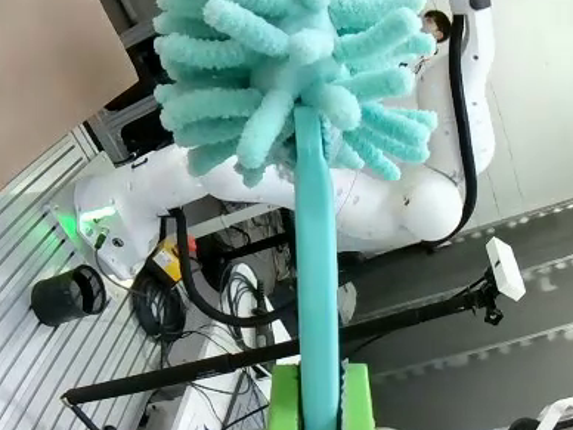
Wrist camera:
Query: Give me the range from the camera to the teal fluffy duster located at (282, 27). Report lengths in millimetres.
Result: 133
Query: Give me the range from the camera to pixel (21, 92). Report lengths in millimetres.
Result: 727
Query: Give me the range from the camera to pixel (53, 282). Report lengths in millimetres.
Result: 810
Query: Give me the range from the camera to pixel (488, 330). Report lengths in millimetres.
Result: 3229
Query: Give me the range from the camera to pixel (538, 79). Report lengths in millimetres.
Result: 3536
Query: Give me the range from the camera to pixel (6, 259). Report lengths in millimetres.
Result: 780
